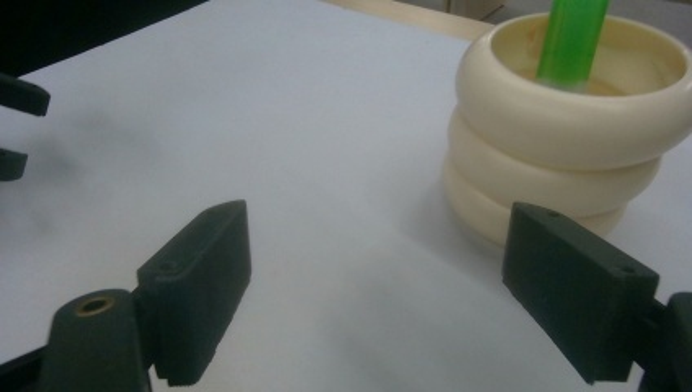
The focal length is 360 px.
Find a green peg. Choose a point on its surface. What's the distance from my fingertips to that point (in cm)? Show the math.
Where the fingertips would meet: pixel (373, 216), depth ≈ 11.2 cm
Green peg: pixel (572, 41), depth ≈ 17.2 cm
Ahead = object depth - fingertip depth = 17.2 - 11.2 = 6.0 cm
Right of the fingertips ≈ 10.2 cm
Down from the fingertips ≈ -8.2 cm
Distance = √(ahead² + right² + down²) = √(6.0² + 10.2² + (-8.2)²) = 14.4 cm
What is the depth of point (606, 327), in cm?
6.7
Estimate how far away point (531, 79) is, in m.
0.199
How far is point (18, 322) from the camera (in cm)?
20.8
